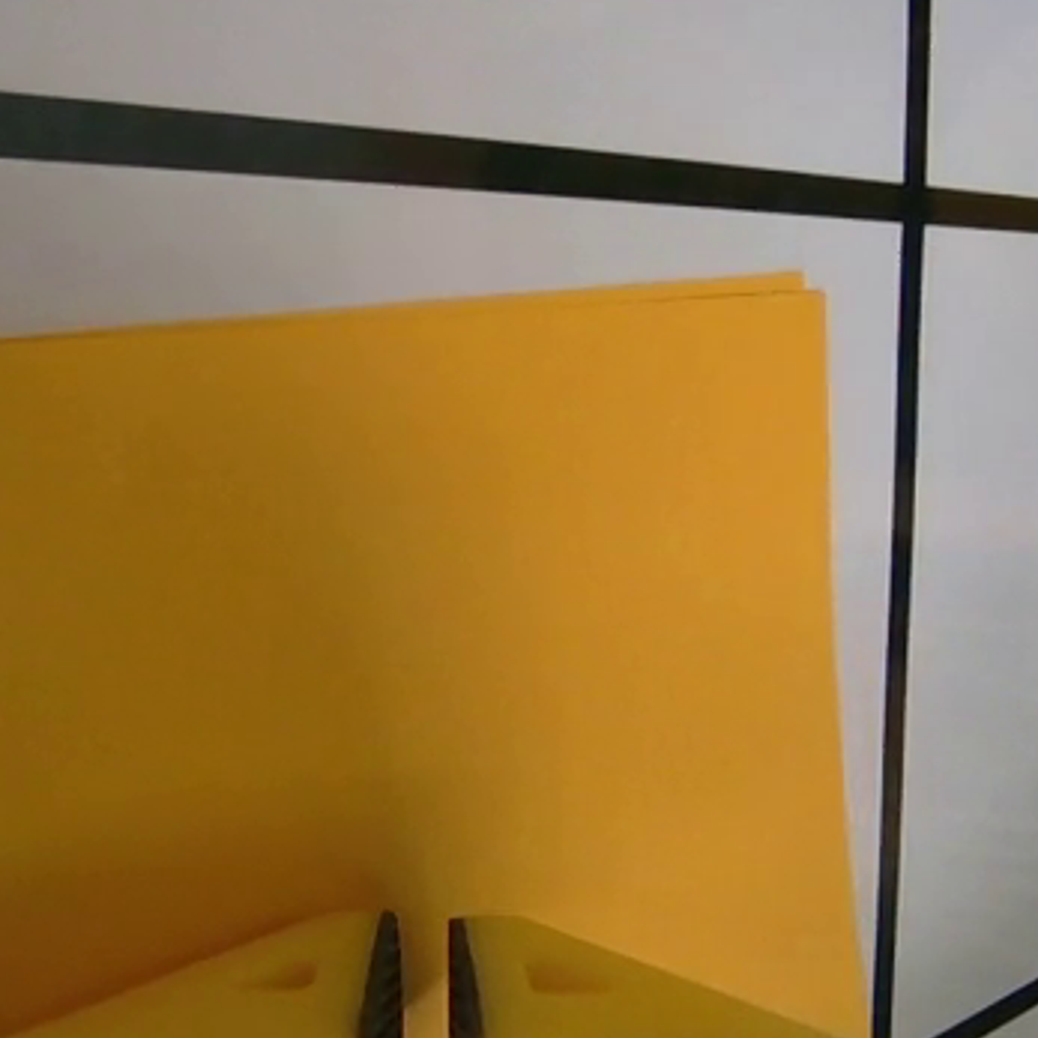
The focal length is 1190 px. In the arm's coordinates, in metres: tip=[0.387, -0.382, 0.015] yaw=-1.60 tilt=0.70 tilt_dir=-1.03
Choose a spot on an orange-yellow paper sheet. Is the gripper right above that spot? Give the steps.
Orange-yellow paper sheet: pixel (189, 635)
Spot straight below the gripper: (402, 953)
Offset right in the image ≈ -0.018 m
Offset up in the image ≈ 0.027 m
Image right, in the arm's axes = (cos(yaw), sin(yaw)) = (cos(-1.60), sin(-1.60)) = (-0.029, -1.000)
Image up, in the arm's axes = (-sin(yaw), cos(yaw)) = (1.000, -0.029)
Move = offset right × image right + offset up × image up = -0.018 × (-0.029, -1.000) + 0.027 × (1.000, -0.029) = (0.028, 0.017) m
Goal = tip + move = (0.387, -0.382) + (0.028, 0.017) = (0.415, -0.365) m
Length of the move = √(0.028² + 0.017²) = 0.033 m
Lined up (within 0.02 m)? 0.033 ≥ 0.02, so no
